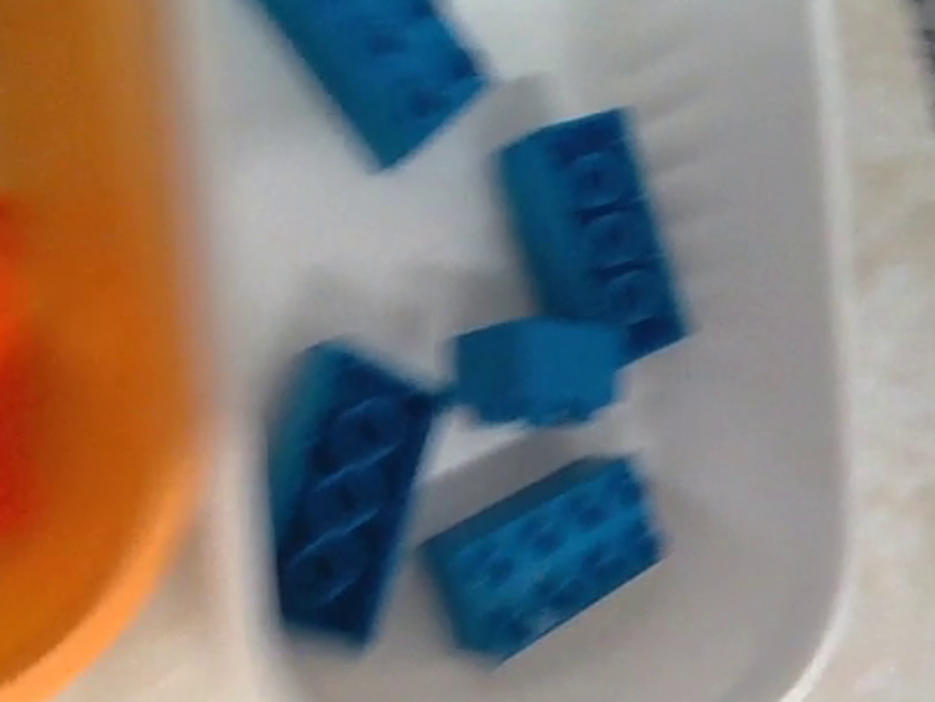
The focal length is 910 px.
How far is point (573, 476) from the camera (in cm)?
24.4
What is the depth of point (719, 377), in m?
0.255
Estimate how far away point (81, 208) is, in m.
0.160
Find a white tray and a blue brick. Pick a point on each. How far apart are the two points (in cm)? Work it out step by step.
White tray: pixel (689, 26), depth ≈ 24.6 cm
Blue brick: pixel (582, 211), depth ≈ 24.0 cm
Gap across the image ≈ 6.1 cm
Depth gap = 24.6 - 24.0 = 0.6 cm
Total distance = √(gap across the image² + depth gap²) = √(6.1² + 0.6²) = 6.1 cm
